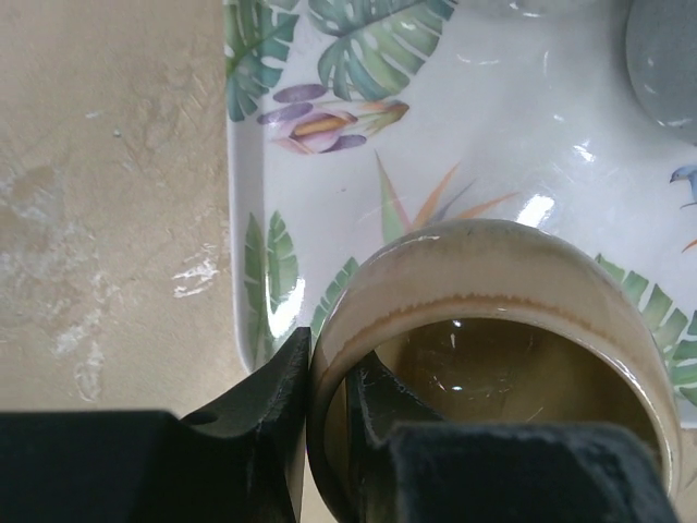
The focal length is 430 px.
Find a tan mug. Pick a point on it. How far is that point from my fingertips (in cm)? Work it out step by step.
Where the fingertips would meet: at (330, 336), depth ≈ 14.8 cm
Tan mug: at (524, 309), depth ≈ 8.5 cm
Ahead = object depth - fingertip depth = 8.5 - 14.8 = -6.3 cm
Right of the fingertips ≈ 4.2 cm
Down from the fingertips ≈ -1.6 cm
Straight-line distance = √(ahead² + right² + down²) = √((-6.3)² + 4.2² + (-1.6)²) = 7.7 cm
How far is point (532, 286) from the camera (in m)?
0.090
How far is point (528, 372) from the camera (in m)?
0.154
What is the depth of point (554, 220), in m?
0.193
